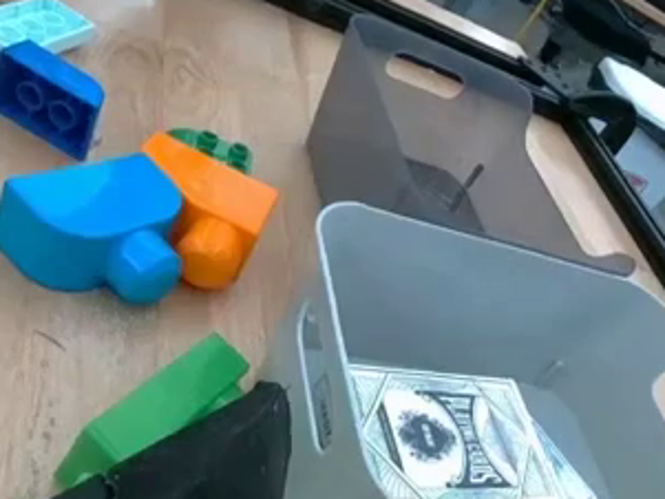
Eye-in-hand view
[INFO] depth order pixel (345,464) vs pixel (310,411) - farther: Pixel (310,411)
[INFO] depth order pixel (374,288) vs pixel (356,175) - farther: Pixel (356,175)
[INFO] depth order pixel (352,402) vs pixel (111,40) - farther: Pixel (111,40)
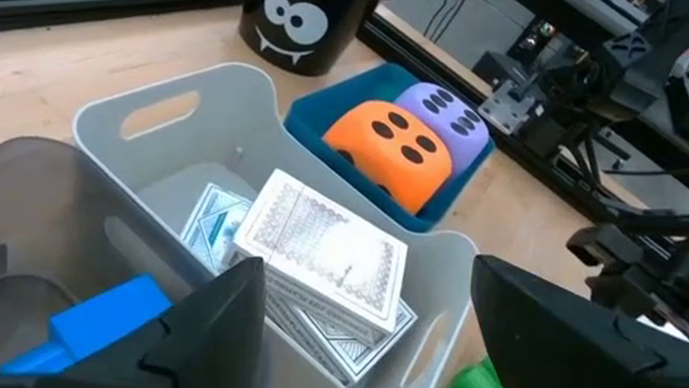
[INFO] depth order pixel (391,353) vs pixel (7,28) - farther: Pixel (7,28)
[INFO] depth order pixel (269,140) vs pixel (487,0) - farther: Pixel (487,0)
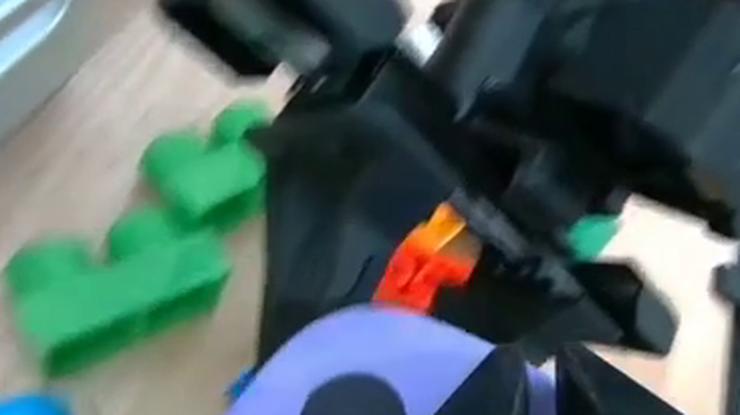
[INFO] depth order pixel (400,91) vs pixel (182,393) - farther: Pixel (182,393)
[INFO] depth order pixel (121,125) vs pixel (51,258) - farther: Pixel (121,125)
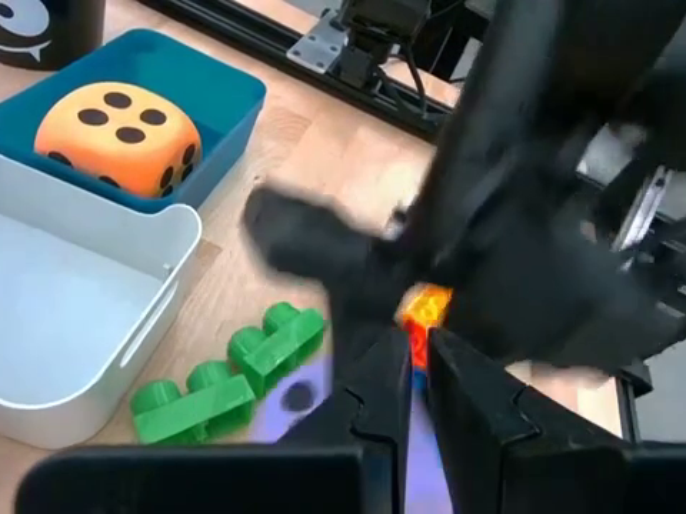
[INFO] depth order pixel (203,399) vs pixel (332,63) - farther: Pixel (332,63)
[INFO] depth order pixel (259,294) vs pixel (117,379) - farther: Pixel (259,294)
